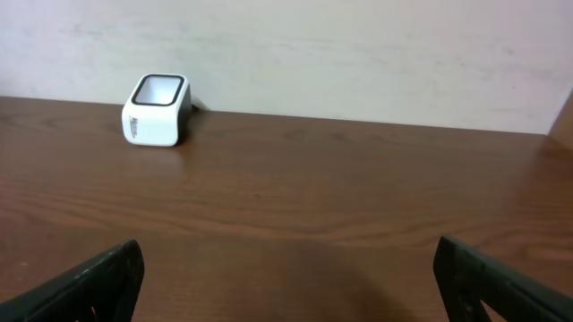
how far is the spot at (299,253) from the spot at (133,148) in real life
12.8 in

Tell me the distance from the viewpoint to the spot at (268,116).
23.5 in

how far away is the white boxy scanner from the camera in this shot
17.5 in

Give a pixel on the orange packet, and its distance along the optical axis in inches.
orange packet not visible

